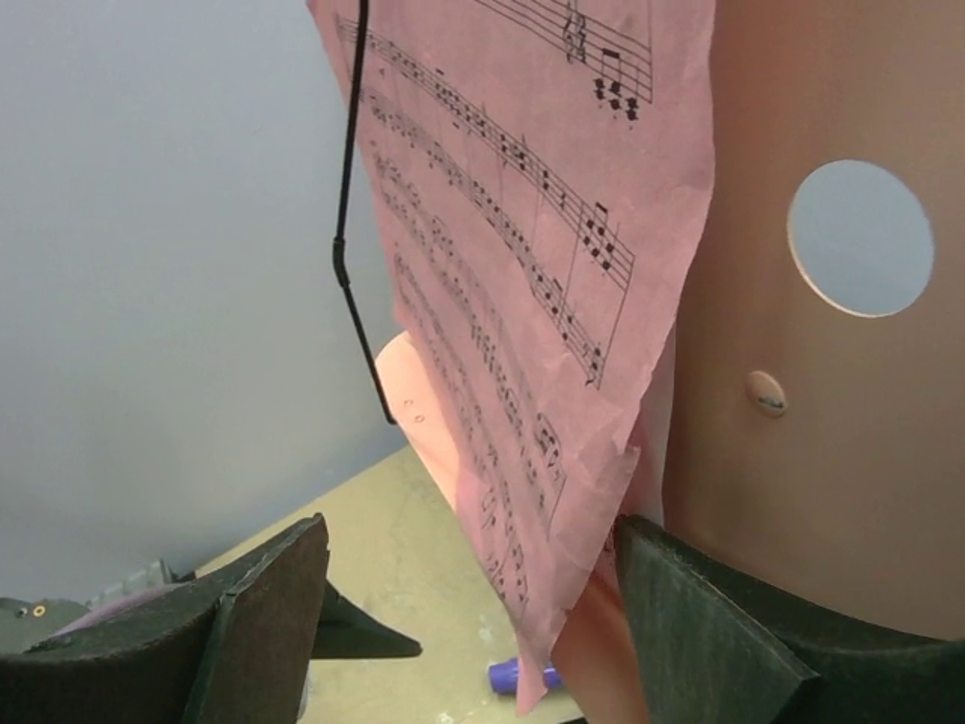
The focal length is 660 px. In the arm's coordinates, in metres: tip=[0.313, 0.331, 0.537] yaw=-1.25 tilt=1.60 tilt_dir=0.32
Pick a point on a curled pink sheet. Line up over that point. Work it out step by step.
Curled pink sheet: at (537, 113)
Spot straight below the gripper: (513, 650)
Error right in the image ≈ 0.029 m
Error up in the image ≈ 0.031 m
Image right, in the arm's axes = (cos(yaw), sin(yaw)) = (cos(-1.25), sin(-1.25)) = (0.315, -0.949)
Image up, in the arm's axes = (-sin(yaw), cos(yaw)) = (0.949, 0.315)
Move = error right · image right + error up · image up = 0.029 · (0.315, -0.949) + 0.031 · (0.949, 0.315) = (0.039, -0.018) m
Goal = tip + move = (0.313, 0.331) + (0.039, -0.018) = (0.352, 0.313) m
Length of the move = √(0.039² + (-0.018)²) = 0.043 m
Lined up to begin with (within 0.02 m)? 0.043 ≥ 0.02, so no
